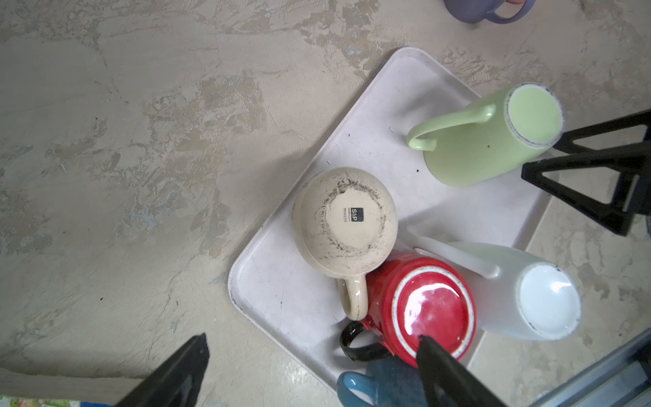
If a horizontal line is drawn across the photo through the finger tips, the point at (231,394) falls below it.
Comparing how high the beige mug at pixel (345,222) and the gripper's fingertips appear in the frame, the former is higher.
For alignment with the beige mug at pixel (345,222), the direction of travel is right.
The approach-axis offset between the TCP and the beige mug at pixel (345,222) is 94 millimeters.
